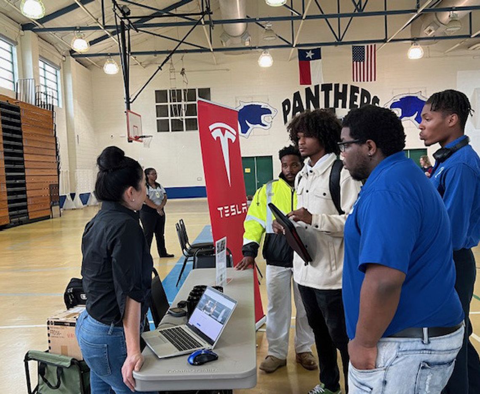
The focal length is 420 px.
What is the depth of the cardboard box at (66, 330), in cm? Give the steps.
Edges: (77, 306), (77, 360)
Actual size ~ 29.7 cm
Size in the image = 360 - 306 = 54 px
Distance from the camera = focal length * actual size / size in the image = 420 * 29.7 / 54 = 231.0 cm
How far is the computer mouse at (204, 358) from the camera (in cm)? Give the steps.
Edges: (188, 362), (216, 353)
Actual size ~ 10.4 cm
Size in the image = sqrt((216 - 188)**2 + (362 - 353)**2) = 29 px
Distance from the camera = focal length * actual size / size in the image = 420 * 10.4 / 29 = 150.6 cm
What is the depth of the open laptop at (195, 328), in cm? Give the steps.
Edges: (157, 357), (235, 300)
Actual size ~ 38.9 cm
Size in the image = sqrt((235 - 157)**2 + (357 - 300)**2) = 97 px
Distance from the camera = focal length * actual size / size in the image = 420 * 38.9 / 97 = 168.4 cm
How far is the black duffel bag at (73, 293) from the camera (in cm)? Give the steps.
Edges: (73, 277), (73, 307)
Actual size ~ 19.1 cm
Size in the image = 307 - 277 = 30 px
Distance from the camera = focal length * actual size / size in the image = 420 * 19.1 / 30 = 267.4 cm
